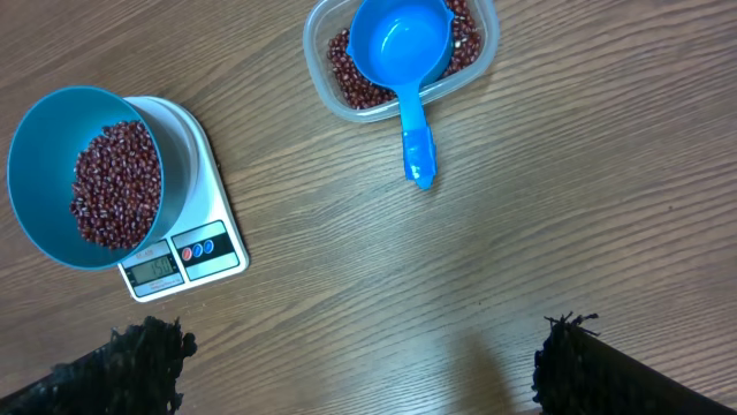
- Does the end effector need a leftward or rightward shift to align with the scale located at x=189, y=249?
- Left!
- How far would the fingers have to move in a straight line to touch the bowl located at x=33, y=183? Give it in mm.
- The bowl located at x=33, y=183 is 430 millimeters away.
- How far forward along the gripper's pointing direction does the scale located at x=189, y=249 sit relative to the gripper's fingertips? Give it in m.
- Estimated 0.285 meters.
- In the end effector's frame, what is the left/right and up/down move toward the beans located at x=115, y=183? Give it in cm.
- The gripper should go 26.3 centimeters left and 6.9 centimeters down.
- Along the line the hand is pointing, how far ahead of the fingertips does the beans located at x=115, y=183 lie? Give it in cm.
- 28.9 centimeters.
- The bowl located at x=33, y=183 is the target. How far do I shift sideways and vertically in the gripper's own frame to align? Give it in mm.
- Aligning the claw with the bowl located at x=33, y=183 in gripper coordinates takes 330 millimeters left and 61 millimeters down.
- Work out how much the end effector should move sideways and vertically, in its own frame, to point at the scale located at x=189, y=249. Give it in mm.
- Shift 199 millimeters left and 146 millimeters down.
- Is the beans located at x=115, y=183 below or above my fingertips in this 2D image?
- The beans located at x=115, y=183 appears above the fingertips in the 2D image.
